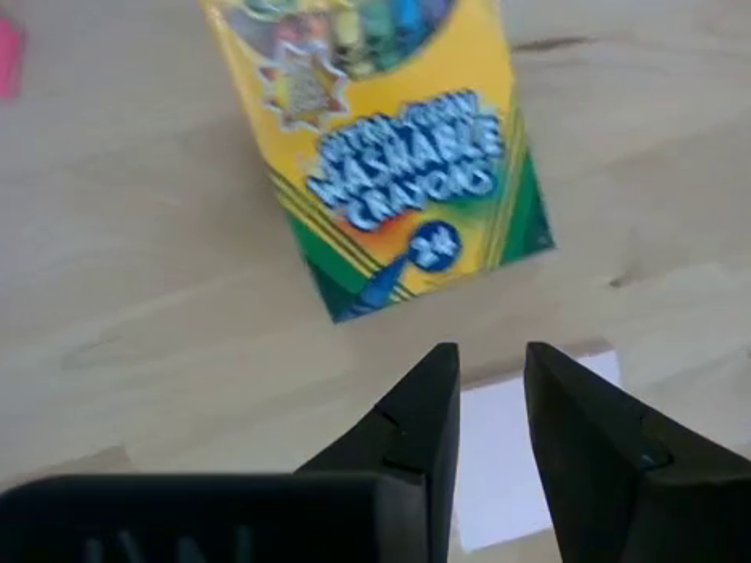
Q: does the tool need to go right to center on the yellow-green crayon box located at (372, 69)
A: Nope.
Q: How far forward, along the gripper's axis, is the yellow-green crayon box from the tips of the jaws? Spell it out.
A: Four centimetres.
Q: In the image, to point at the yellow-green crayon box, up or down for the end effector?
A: Up.
